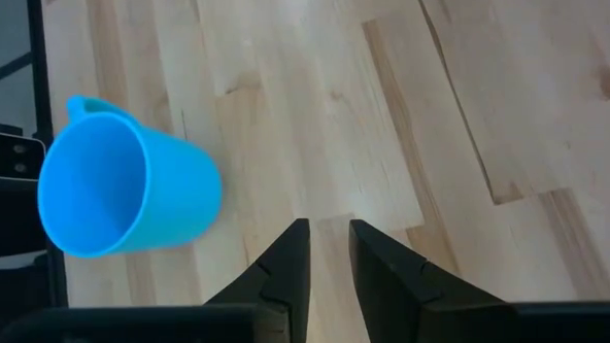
<question>What distance separates the bright blue mug at <122, 193> from the camera? (in m) Tell me briefly.</question>
<answer>About 0.254 m.</answer>
<question>What distance separates point <484, 233> from the camera? (in m) Tell me briefly.</question>
<answer>About 0.209 m.</answer>
<question>What distance separates point <99, 302> from the camera? (in m) Tell me briefly.</question>
<answer>About 0.291 m.</answer>
<question>What distance separates point <536, 286> from the camera? (in m) Tell me briefly.</question>
<answer>About 0.196 m.</answer>
